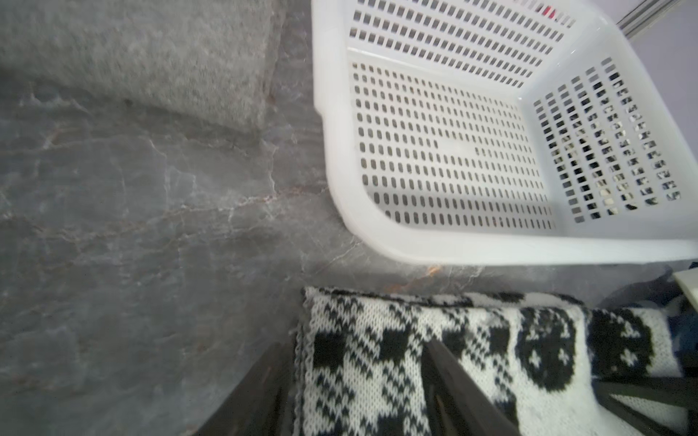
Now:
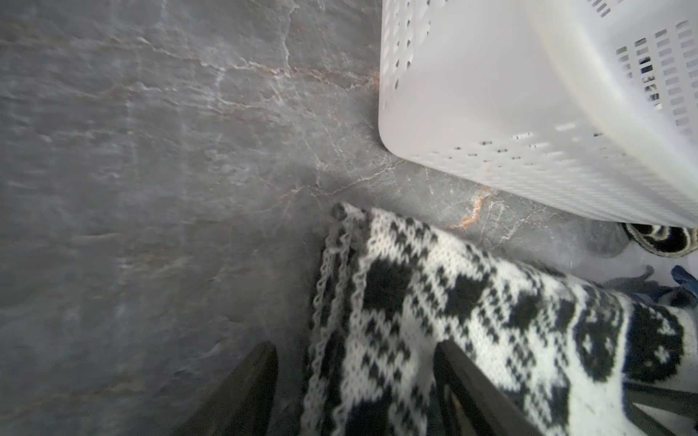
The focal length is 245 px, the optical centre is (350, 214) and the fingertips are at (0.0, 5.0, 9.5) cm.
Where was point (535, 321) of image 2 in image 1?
[466, 350]
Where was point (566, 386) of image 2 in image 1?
[512, 400]
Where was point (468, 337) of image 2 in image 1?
[405, 374]
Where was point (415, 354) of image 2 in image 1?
[359, 394]
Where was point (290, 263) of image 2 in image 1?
[288, 332]
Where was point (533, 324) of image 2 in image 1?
[465, 353]
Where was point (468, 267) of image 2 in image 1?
[391, 322]
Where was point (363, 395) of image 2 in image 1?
[320, 429]
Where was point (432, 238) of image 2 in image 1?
[358, 308]
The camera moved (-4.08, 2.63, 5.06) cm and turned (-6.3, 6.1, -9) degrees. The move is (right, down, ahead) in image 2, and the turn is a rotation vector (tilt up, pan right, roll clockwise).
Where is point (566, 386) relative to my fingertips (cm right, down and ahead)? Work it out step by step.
Same point in image 1: (512, 400)
Lens distortion: small
Without the rotation = (512, 400) rotated by (6.3, -6.1, 9) degrees = (442, 370)
Shift in x = 442 − 566 = -124 px
Pixels from centre = 442 − 350 = 92 px
Depth = (focal length × move right − pixels from centre × move ahead) ÷ shift = (245 × (-4.08) − 92 × 5.06) ÷ (-124) = (-999.6 − 465.52) ÷ (-124) = -1465.12 ÷ (-124) = 11.8 cm
Right of the camera ≈ 10.5 cm
Down from the camera ≈ 7.7 cm
Offset = (right, down, depth) − fingertips = (10.5, 7.7, 11.8) − (0.0, 5.0, 9.5) = (10.5, 2.7, 2.3) cm
Between the fingers? no
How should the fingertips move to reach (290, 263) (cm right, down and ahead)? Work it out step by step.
Same point in image 1: (288, 332)
Lens distortion: small
Without the rotation = (288, 332) rotated by (6.3, -6.1, 9) degrees = (247, 291)
Shift in x = 247 − 290 = -43 px
Pixels from centre = 247 − 350 = -103 px
Depth = (focal length × move right − pixels from centre × move ahead) ÷ shift = (245 × (-4.08) − (-103) × 5.06) ÷ (-43) = (-999.6 − (-521.18)) ÷ (-43) = -478.42 ÷ (-43) = 11.1 cm
Right of the camera = (x − centre x) × depth ÷ focal length = (290 − 350) × 11.1 ÷ 245 = -2.7 cm
Down from the camera = (y − centre y) × depth ÷ focal length = (263 − 214) × 11.1 ÷ 245 = 2.2 cm
Offset = (right, down, depth) − fingertips = (-2.7, 2.2, 11.1) − (0.0, 5.0, 9.5) = (-2.7, -2.8, 1.6) cm
Between the fingers? no
